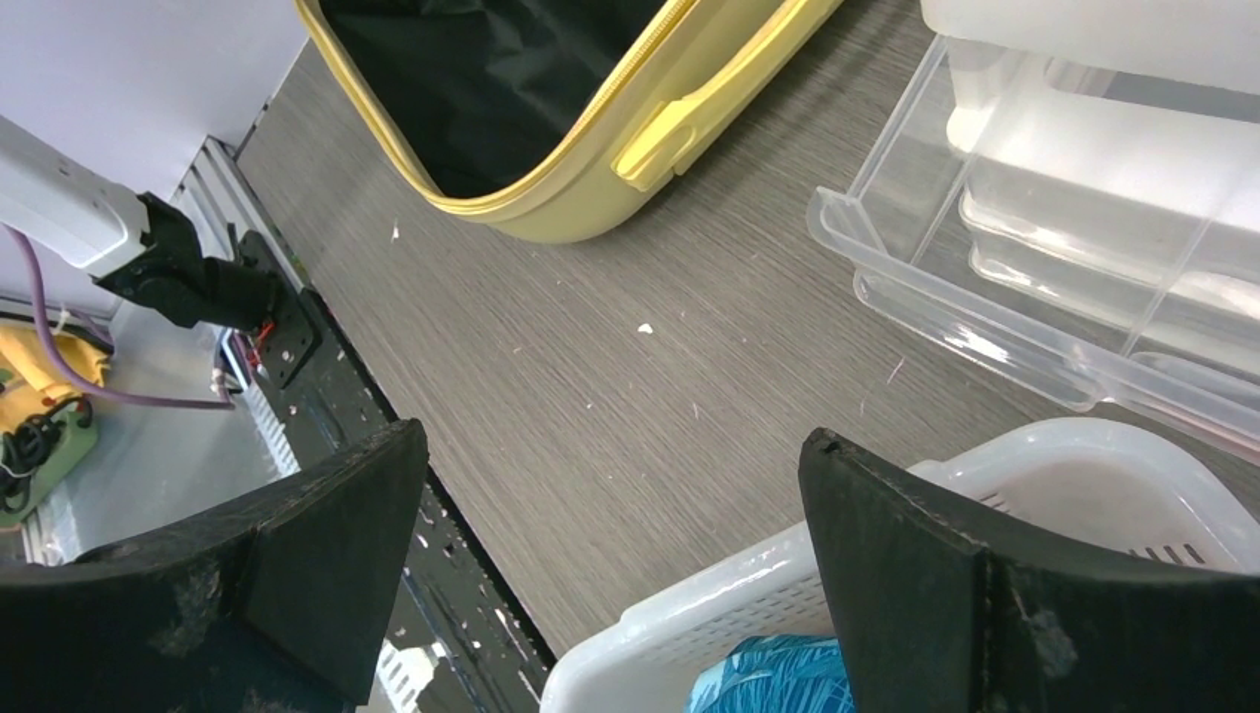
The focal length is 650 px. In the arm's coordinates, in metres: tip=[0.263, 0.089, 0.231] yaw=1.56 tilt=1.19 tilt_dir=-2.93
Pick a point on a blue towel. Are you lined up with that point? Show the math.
Blue towel: pixel (780, 675)
Spot straight below the gripper: (821, 494)
Offset right in the picture ~ 0.002 m
Offset up in the picture ~ -0.071 m
Picture right, in the arm's axes = (cos(yaw), sin(yaw)) = (cos(1.56), sin(1.56)) = (0.011, 1.000)
Picture up, in the arm's axes = (-sin(yaw), cos(yaw)) = (-1.000, 0.011)
Move = offset right * picture right + offset up * picture up = 0.002 * (0.011, 1.000) + (-0.071) * (-1.000, 0.011) = (0.071, 0.001) m
Goal = tip + move = (0.263, 0.089) + (0.071, 0.001) = (0.334, 0.090) m
Distance to move = sqrt(0.071**2 + 0.001**2) = 0.071 m
Lined up (within 0.02 m)? 0.071 >= 0.02, so no
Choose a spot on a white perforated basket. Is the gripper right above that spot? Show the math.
White perforated basket: pixel (1086, 476)
Spot straight below the gripper: (821, 494)
Offset right in the picture ~ 0.106 m
Offset up in the picture ~ -0.003 m
Picture right, in the arm's axes = (cos(yaw), sin(yaw)) = (cos(1.56), sin(1.56)) = (0.011, 1.000)
Picture up, in the arm's axes = (-sin(yaw), cos(yaw)) = (-1.000, 0.011)
Move = offset right * picture right + offset up * picture up = 0.106 * (0.011, 1.000) + (-0.003) * (-1.000, 0.011) = (0.004, 0.106) m
Goal = tip + move = (0.263, 0.089) + (0.004, 0.106) = (0.267, 0.195) m
Distance to move = sqrt(0.004**2 + 0.106**2) = 0.106 m
Lined up (within 0.02 m)? 0.106 >= 0.02, so no
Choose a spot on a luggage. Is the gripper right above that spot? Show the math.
Luggage: pixel (544, 104)
Spot straight below the gripper: (821, 494)
Offset right in the picture ~ -0.174 m
Offset up in the picture ~ 0.288 m
Picture right, in the arm's axes = (cos(yaw), sin(yaw)) = (cos(1.56), sin(1.56)) = (0.011, 1.000)
Picture up, in the arm's axes = (-sin(yaw), cos(yaw)) = (-1.000, 0.011)
Move = offset right * picture right + offset up * picture up = -0.174 * (0.011, 1.000) + 0.288 * (-1.000, 0.011) = (-0.290, -0.171) m
Goal = tip + move = (0.263, 0.089) + (-0.290, -0.171) = (-0.027, -0.082) m
Distance to move = sqrt((-0.290)**2 + (-0.171)**2) = 0.337 m
Lined up (within 0.02 m)? 0.337 >= 0.02, so no
